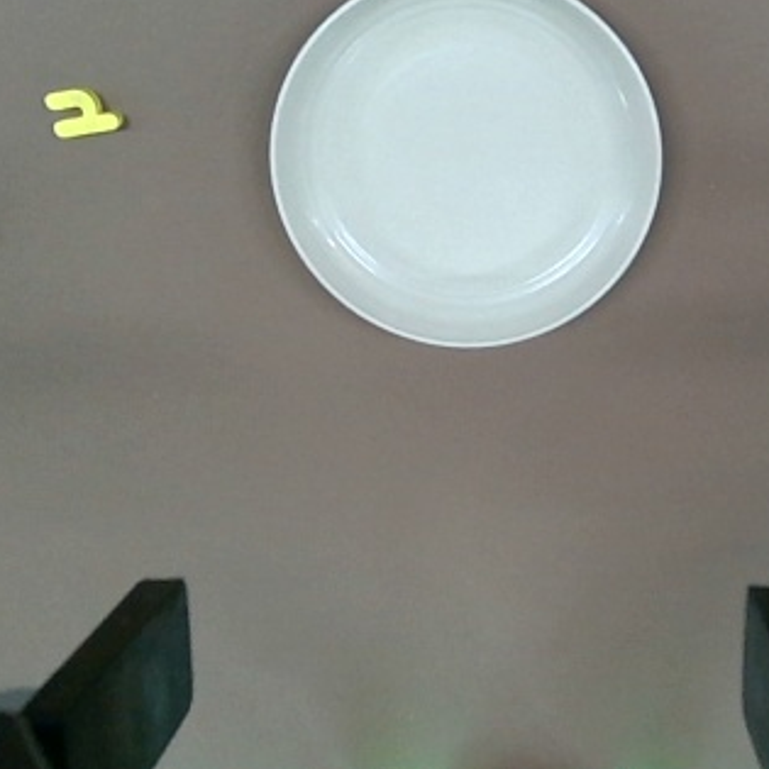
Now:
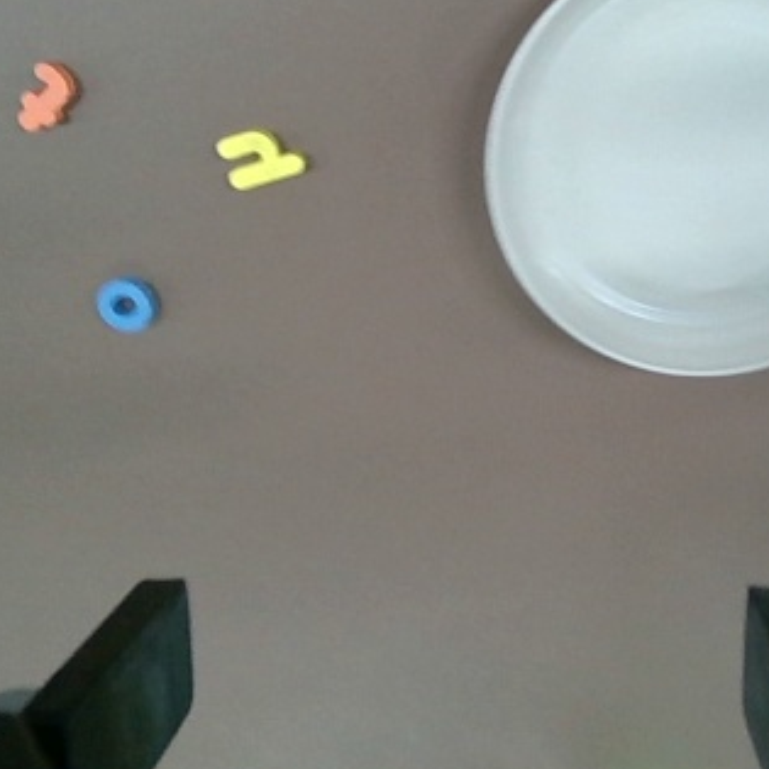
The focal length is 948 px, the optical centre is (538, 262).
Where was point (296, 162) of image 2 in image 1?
[113, 120]
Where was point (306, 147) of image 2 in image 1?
[122, 108]
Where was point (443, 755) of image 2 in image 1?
[209, 674]
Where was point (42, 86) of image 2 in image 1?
out of view
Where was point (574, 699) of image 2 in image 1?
[331, 633]
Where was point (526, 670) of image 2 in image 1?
[289, 601]
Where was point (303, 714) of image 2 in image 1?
[84, 623]
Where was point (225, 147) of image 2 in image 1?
[52, 100]
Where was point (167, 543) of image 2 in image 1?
out of view
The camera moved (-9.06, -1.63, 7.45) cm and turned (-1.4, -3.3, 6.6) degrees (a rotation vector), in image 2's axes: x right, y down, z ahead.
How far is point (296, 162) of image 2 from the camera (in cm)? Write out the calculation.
Same point in image 1: (113, 120)
Lens distortion: small
Corrected for the turn = (113, 120) rotated by (1.4, 3.3, -6.6) degrees = (161, 146)
Shift in x = 161 - 296 = -135 px
Pixels from centre = 161 - 538 = -377 px
Depth = (focal length * move right - pixels from centre * move ahead) / shift = (948 * (-9.06) - (-377) * 7.45) / (-135) = (-8588.88 - (-2808.65)) / (-135) = -5780.23 / (-135) = 42.8 cm
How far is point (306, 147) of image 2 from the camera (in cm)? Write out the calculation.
Same point in image 1: (122, 108)
Lens distortion: small
Corrected for the turn = (122, 108) rotated by (1.4, 3.3, -6.6) degrees = (168, 133)
Shift in x = 168 - 306 = -138 px
Pixels from centre = 168 - 538 = -370 px
Depth = (focal length * move right - pixels from centre * move ahead) / shift = (948 * (-9.06) - (-370) * 7.45) / (-138) = (-8588.88 - (-2756.5)) / (-138) = -5832.38 / (-138) = 42.3 cm
